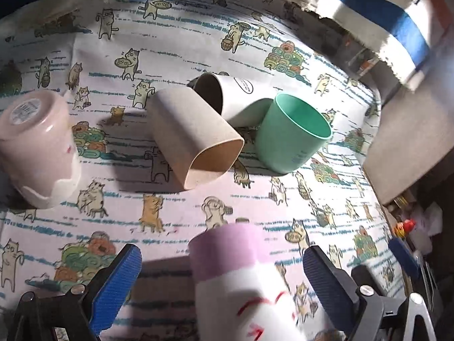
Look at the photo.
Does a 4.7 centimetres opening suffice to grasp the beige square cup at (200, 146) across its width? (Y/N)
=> N.
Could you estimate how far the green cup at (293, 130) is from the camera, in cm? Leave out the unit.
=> 22.1
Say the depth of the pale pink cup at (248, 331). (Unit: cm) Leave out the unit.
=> 10.0
